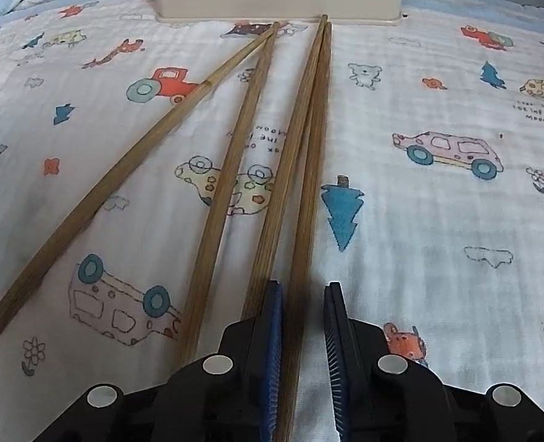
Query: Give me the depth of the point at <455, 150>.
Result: about 16.5 cm
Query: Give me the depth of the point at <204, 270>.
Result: about 13.4 cm
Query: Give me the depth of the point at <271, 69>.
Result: about 20.3 cm
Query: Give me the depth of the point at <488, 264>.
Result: about 13.1 cm
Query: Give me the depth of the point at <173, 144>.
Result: about 17.5 cm
